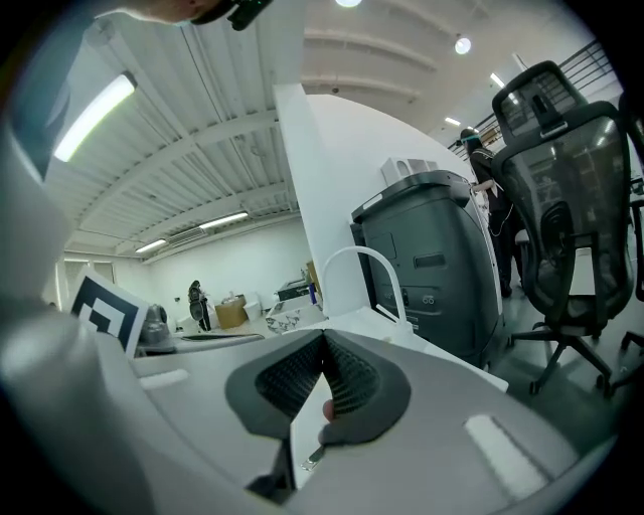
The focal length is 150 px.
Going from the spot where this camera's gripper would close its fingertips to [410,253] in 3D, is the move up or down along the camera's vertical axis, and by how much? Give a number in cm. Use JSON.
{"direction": "up", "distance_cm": 5.9}

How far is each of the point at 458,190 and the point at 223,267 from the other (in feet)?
15.848

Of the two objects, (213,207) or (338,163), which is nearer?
(338,163)

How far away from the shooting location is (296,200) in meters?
3.497

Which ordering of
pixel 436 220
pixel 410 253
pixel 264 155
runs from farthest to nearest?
1. pixel 264 155
2. pixel 410 253
3. pixel 436 220

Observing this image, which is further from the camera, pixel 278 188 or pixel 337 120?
pixel 278 188

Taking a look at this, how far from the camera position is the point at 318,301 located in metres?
1.171

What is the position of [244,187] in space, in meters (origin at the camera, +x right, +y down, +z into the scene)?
(-1.585, -1.349, 2.663)

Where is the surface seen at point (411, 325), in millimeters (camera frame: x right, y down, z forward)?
(223, 179, 338)

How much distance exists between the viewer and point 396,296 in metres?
0.331

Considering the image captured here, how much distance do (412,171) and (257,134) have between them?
2111 millimetres

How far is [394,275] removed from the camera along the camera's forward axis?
0.331 meters

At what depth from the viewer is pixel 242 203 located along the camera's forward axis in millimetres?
2852

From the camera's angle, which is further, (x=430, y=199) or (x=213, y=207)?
(x=213, y=207)

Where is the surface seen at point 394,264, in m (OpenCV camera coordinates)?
(0.321, 0.039, 0.649)

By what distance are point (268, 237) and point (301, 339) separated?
4359 mm

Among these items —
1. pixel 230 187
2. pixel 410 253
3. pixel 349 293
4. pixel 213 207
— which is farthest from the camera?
pixel 213 207

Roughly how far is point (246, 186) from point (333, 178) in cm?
258.4

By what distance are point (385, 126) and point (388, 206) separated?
2.487 metres

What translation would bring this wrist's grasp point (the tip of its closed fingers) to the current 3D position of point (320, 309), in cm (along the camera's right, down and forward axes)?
(-1.8, 34.5, 97.6)

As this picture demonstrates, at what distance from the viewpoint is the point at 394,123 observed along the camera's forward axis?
2023 millimetres

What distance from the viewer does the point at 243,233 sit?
400.8 centimetres

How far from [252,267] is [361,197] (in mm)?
3497

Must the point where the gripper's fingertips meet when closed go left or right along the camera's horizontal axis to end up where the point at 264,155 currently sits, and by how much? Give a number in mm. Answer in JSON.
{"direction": "left", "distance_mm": 915}

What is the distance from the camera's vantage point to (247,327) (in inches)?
123.67

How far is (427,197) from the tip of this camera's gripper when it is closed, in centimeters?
58.4

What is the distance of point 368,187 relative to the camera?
181.3cm
